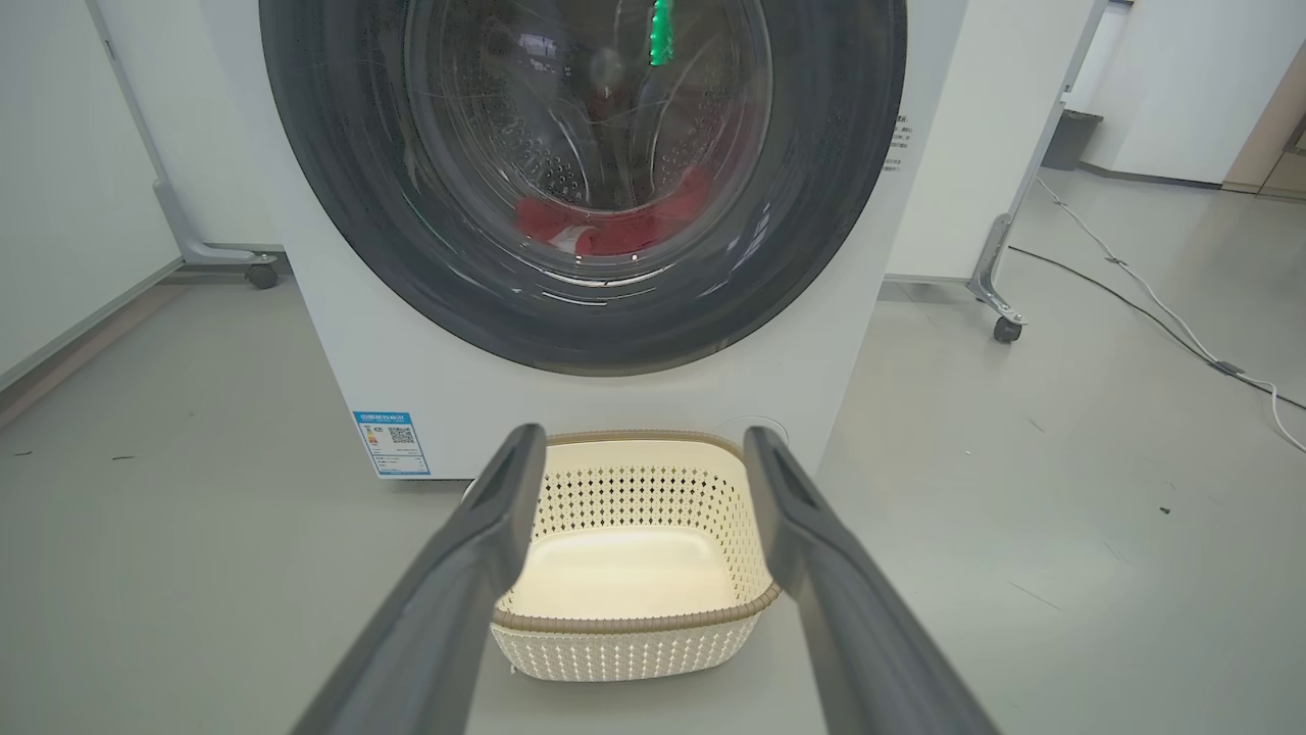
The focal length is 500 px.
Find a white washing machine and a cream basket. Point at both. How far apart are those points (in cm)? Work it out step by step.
White washing machine: at (587, 182), depth ≈ 48.3 cm
Cream basket: at (641, 593), depth ≈ 56.0 cm
Offset across the image ≈ 43.1 cm
Depth offset = 56.0 − 48.3 = 7.7 cm
Distance = √(offset across the image² + depth offset²) = √(43.1² + 7.7²) = 43.8 cm
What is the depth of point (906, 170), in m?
0.437
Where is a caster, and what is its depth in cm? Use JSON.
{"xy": [1004, 330], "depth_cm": 107.6}
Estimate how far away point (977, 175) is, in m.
1.012
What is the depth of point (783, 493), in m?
0.082
